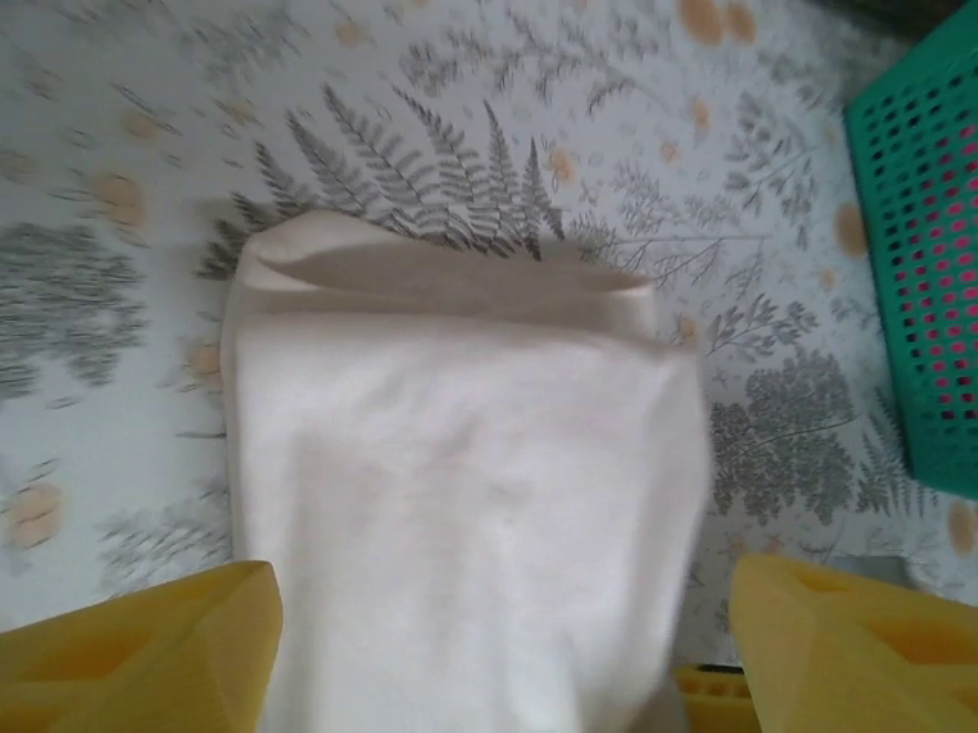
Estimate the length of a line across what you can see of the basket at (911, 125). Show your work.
True size ≈ 27.9 cm
Edges: (911, 51), (911, 472)
Size in pixels = 472 − 51 = 421 px
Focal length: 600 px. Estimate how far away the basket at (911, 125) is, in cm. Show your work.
Depth = focal length × true size / size in pixels = 600 × 27.9 / 421 = 39.8 cm
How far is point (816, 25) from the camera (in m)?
0.429
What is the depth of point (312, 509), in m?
0.186
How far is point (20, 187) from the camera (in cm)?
17.4
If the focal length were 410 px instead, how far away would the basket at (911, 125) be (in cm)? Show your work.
Depth = focal length × true size / size in pixels = 410 × 27.9 / 421 = 27.2 cm
